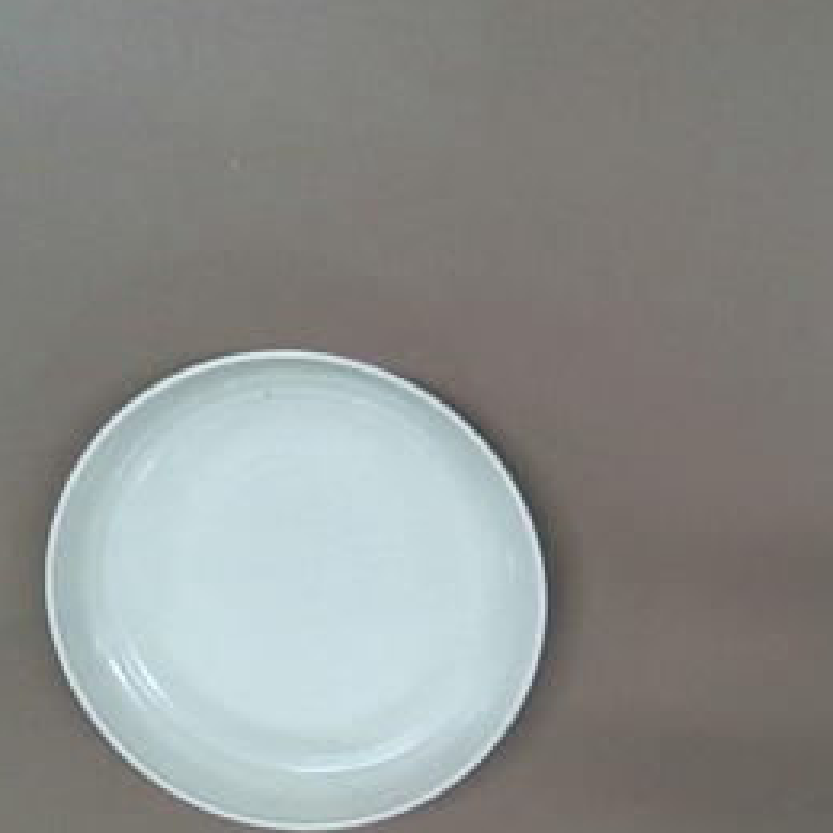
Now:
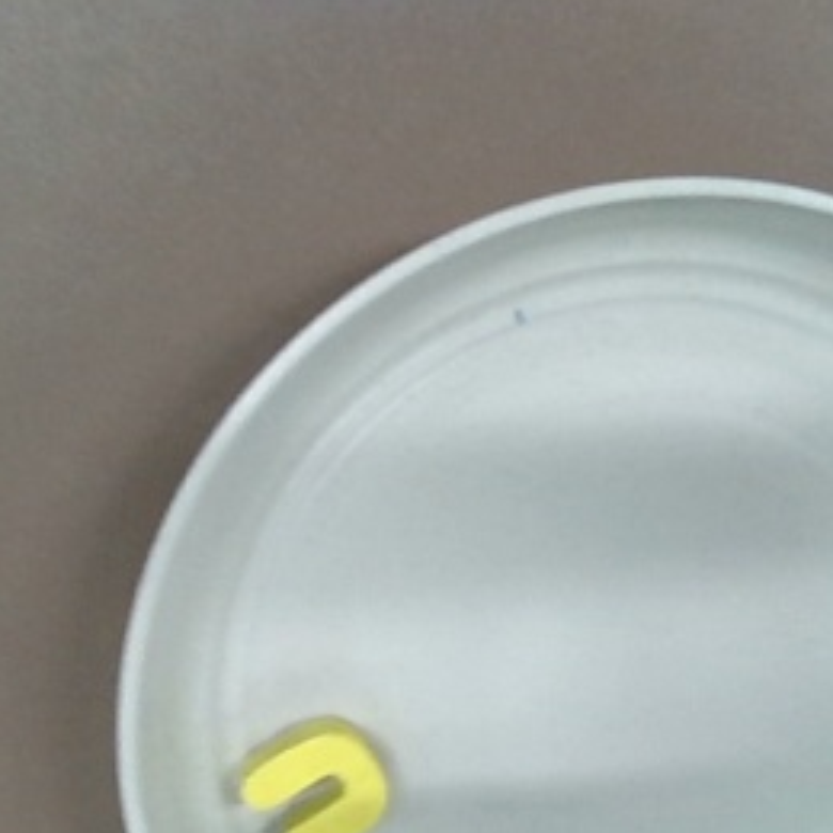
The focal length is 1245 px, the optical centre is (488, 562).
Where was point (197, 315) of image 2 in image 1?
[125, 358]
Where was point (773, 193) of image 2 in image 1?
[361, 365]
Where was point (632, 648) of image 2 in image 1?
[297, 555]
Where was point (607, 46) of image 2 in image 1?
[328, 278]
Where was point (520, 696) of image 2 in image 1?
[240, 565]
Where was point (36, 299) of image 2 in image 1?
[57, 337]
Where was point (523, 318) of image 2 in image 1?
[264, 392]
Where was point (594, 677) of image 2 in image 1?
[277, 564]
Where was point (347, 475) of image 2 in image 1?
[175, 444]
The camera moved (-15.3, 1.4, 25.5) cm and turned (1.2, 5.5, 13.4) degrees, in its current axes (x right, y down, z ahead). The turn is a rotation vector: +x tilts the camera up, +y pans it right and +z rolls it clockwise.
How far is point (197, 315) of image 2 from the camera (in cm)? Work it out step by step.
Match in image 1: (125, 358)
Lens distortion: small
With the camera's turn undone = (125, 358) rotated by (-1.2, -5.5, -13.4) degrees = (-43, 484)
Parallax in x = -43 - 197 = -240 px
Pixels from centre = -43 - 488 = -531 px
Depth = (focal length · move right - pixels from centre · move ahead) / parallax = (1245 · (-15.3) - (-531) · 25.5) / (-240) = (-19048.5 - (-13540.5)) / (-240) = -5508 / (-240) = 22.9 cm
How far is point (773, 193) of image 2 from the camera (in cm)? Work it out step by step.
Match in image 1: (361, 365)
Lens distortion: small
With the camera's turn undone = (361, 365) rotated by (-1.2, -5.5, -13.4) degrees = (200, 438)
Parallax in x = 200 - 773 = -573 px
Pixels from centre = 200 - 488 = -288 px
Depth = (focal length · move right - pixels from centre · move ahead) / parallax = (1245 · (-15.3) - (-288) · 25.5) / (-573) = (-19048.5 - (-7344)) / (-573) = -11704.5 / (-573) = 20.4 cm
